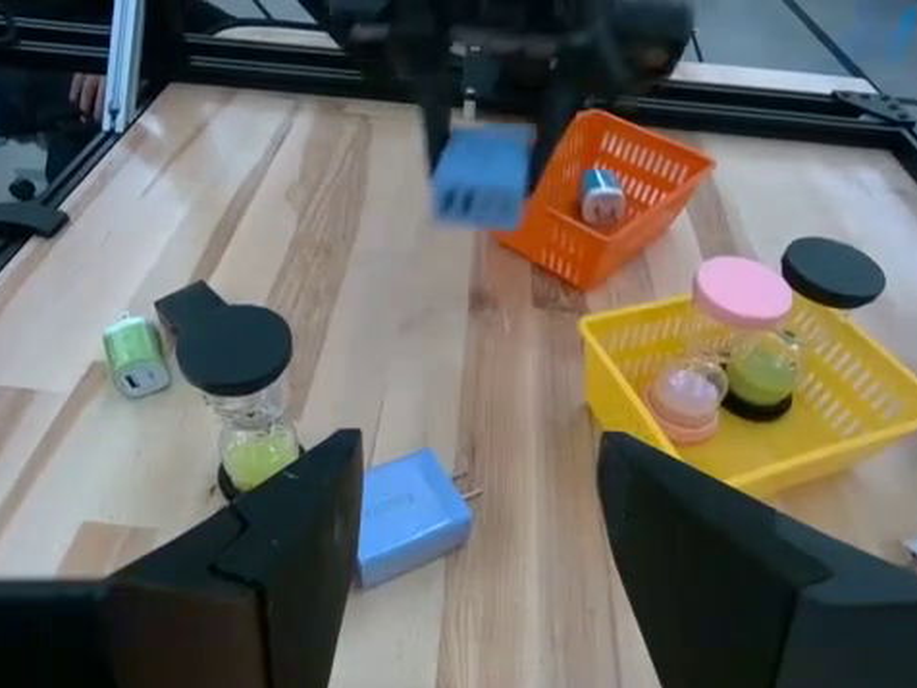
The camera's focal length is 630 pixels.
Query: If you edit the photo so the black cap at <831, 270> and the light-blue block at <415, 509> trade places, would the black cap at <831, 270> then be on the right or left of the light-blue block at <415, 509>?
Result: left
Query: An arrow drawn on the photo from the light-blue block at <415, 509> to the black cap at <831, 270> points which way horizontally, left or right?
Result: right
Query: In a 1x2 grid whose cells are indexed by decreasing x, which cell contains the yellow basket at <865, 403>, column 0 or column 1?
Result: column 0
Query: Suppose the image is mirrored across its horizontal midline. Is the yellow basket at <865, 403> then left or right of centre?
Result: right
